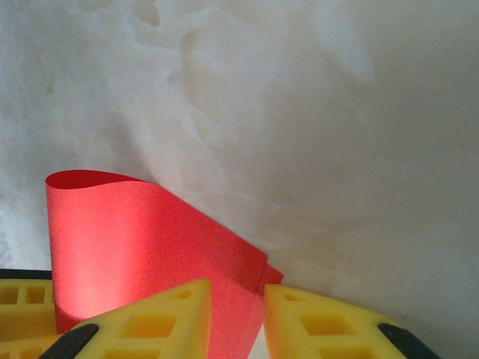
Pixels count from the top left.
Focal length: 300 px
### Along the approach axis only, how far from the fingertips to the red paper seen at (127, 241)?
2.8 cm

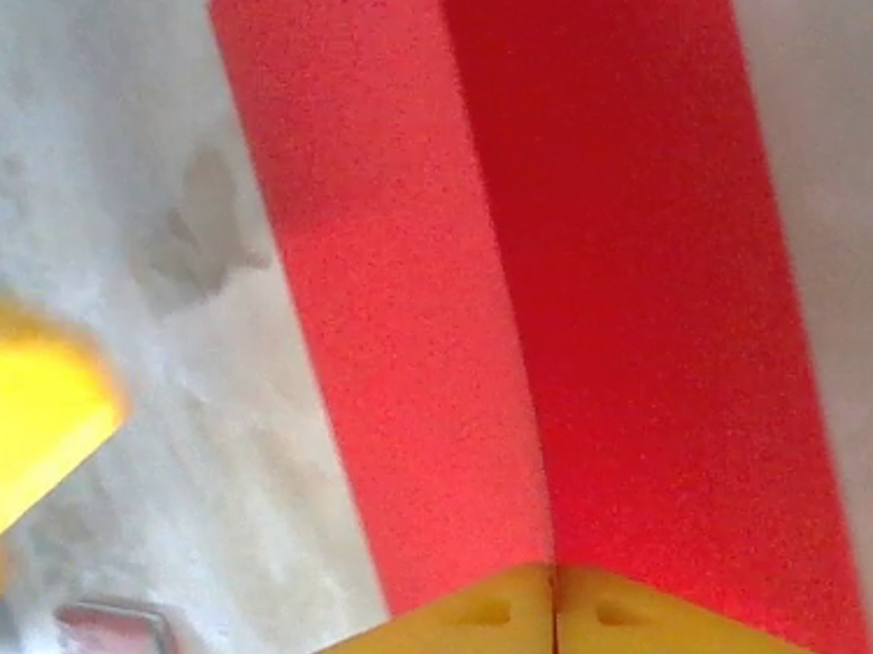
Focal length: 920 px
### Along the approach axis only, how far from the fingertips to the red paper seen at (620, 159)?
2.3 cm

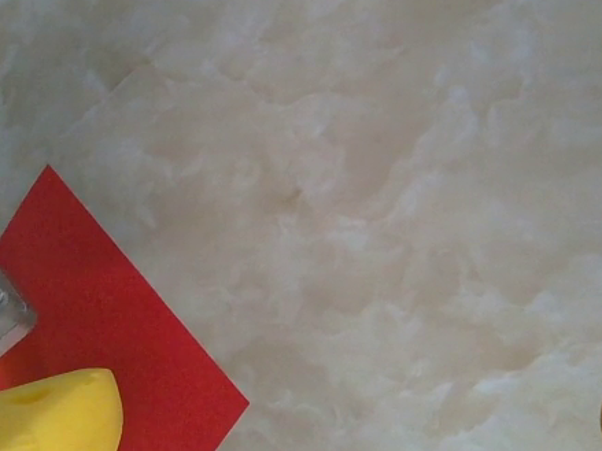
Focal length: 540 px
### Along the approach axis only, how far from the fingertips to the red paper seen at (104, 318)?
15.5 cm

